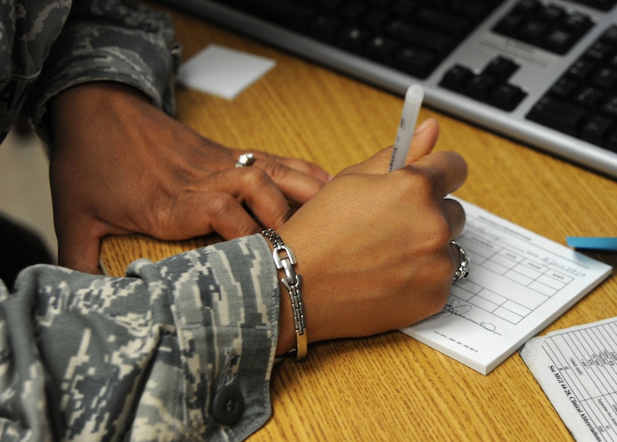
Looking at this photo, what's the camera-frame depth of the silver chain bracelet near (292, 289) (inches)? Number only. 22
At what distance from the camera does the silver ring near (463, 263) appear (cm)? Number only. 61
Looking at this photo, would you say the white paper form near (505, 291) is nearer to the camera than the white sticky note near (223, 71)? Yes
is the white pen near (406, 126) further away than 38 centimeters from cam Yes
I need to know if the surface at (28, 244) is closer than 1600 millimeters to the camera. Yes
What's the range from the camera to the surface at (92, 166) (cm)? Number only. 65
